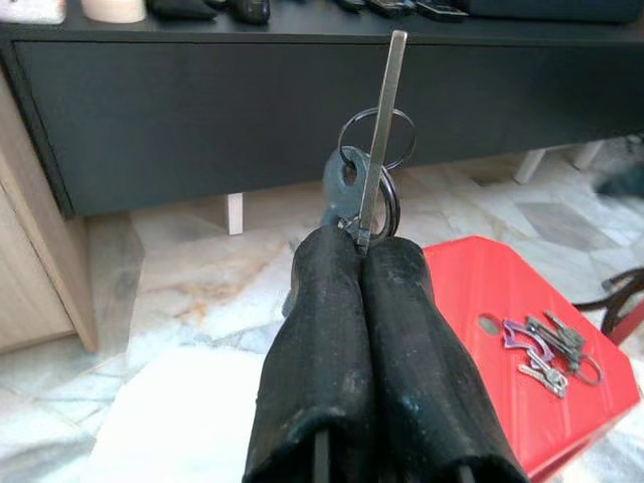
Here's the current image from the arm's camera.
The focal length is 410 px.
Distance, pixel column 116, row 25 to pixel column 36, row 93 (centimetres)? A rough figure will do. The distance is about 16 centimetres.
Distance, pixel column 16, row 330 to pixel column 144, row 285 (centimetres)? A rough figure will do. The distance is about 28 centimetres.
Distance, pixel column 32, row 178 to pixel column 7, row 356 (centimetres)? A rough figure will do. The distance is about 39 centimetres.
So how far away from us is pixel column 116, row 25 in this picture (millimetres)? It's roughly 621 millimetres from the lens.
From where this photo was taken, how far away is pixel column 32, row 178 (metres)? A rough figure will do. Close to 0.62 metres.
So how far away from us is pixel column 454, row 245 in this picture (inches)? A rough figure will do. 21 inches, roughly.
